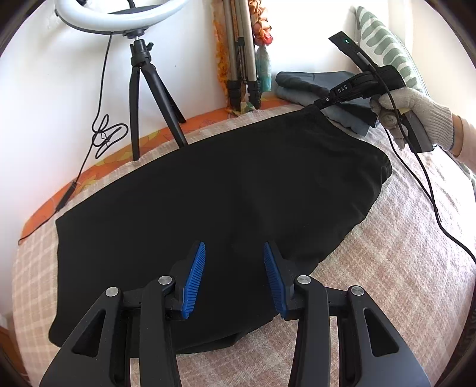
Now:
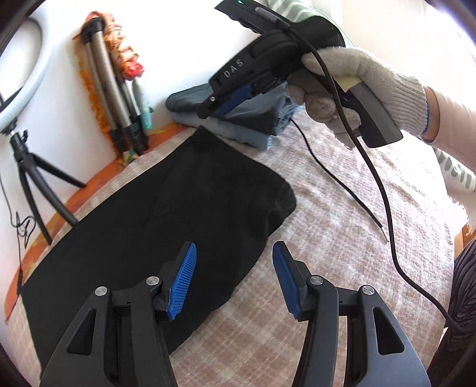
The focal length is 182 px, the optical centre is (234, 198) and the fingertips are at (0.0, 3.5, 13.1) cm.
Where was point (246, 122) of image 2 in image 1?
[355, 111]
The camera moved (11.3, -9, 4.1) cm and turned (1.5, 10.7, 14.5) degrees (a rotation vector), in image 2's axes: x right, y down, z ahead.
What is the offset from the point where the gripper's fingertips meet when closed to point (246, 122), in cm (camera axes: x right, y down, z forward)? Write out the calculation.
Match in image 1: (355, 111)
Lens distortion: too large to triangulate
Depth: about 26.2 cm
Right of the camera: about 1.8 cm
Down from the camera: about -11.6 cm
From the fingertips = (right, down, depth) - fingertips = (1.8, -11.6, 26.2) - (0.0, 3.5, 13.1) = (1.8, -15.1, 13.1) cm
Between the fingers? no
